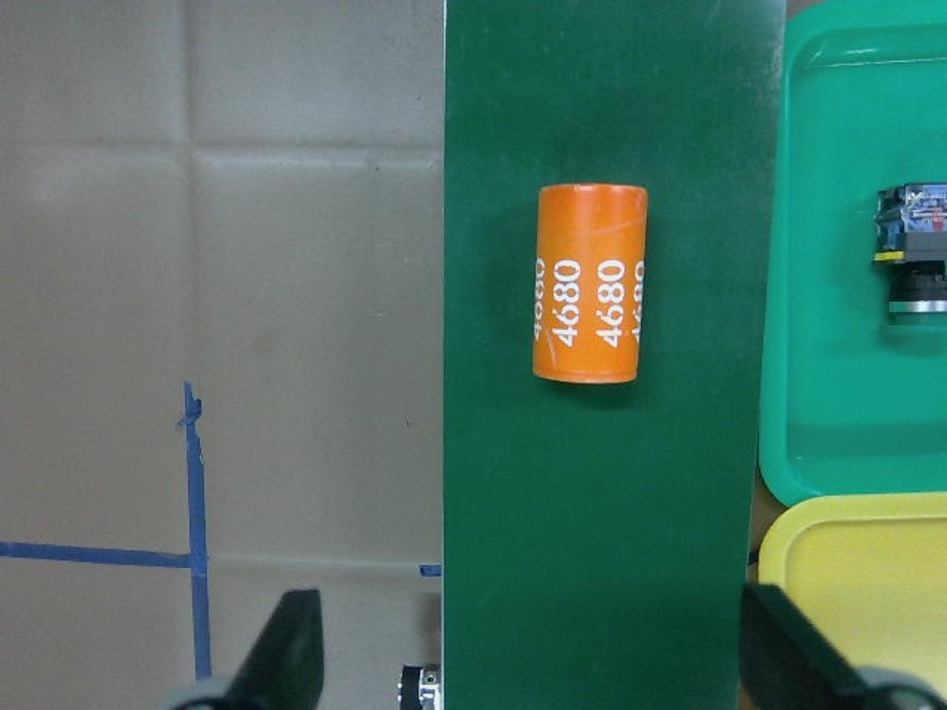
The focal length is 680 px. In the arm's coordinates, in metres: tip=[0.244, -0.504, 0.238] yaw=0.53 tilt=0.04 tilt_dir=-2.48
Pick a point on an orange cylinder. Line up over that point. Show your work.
Orange cylinder: pixel (589, 240)
Where the gripper would land: (519, 443)
Gap right in the image ≈ 0.030 m
Gap up in the image ≈ 0.094 m
Image right, in the arm's axes = (cos(yaw), sin(yaw)) = (cos(0.53), sin(0.53)) = (0.863, 0.506)
Image up, in the arm's axes = (-sin(yaw), cos(yaw)) = (-0.506, 0.863)
Move = gap right × image right + gap up × image up = 0.030 × (0.863, 0.506) + 0.094 × (-0.506, 0.863) = (-0.022, 0.096) m
New position = tip + move = (0.244, -0.504) + (-0.022, 0.096) = (0.222, -0.408) m
Length of the move = √((-0.022)² + 0.096²) = 0.098 m
Lined up already (within 0.02 m)? 0.098 ≥ 0.02, so no
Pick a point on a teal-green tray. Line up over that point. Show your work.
Teal-green tray: pixel (853, 406)
Where the gripper would land: (519, 443)
Gap right in the image ≈ 0.189 m
Gap up in the image ≈ 0.005 m
Image right, in the arm's axes = (cos(yaw), sin(yaw)) = (cos(0.53), sin(0.53)) = (0.863, 0.506)
Image up, in the arm's axes = (-sin(yaw), cos(yaw)) = (-0.506, 0.863)
Move = gap right × image right + gap up × image up = 0.189 × (0.863, 0.506) + 0.005 × (-0.506, 0.863) = (0.161, 0.100) m
New position = tip + move = (0.244, -0.504) + (0.161, 0.100) = (0.405, -0.404) m
Length of the move = √(0.161² + 0.100²) = 0.190 m
Lined up already (within 0.02 m)? 0.190 ≥ 0.02, so no
